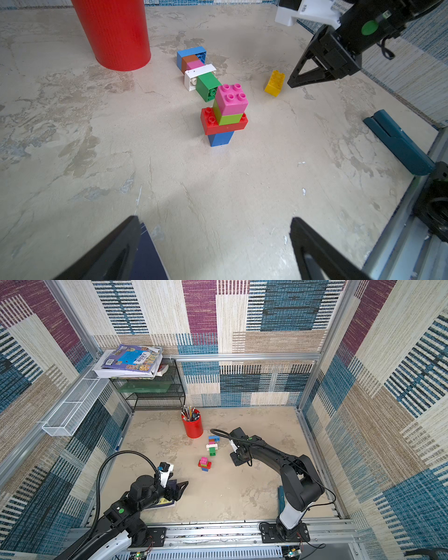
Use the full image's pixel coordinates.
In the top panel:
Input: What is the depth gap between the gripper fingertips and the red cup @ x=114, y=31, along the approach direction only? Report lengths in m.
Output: It's 0.238 m.
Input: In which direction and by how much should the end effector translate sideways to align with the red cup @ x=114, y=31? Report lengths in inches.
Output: Looks like 6.7 in to the left.
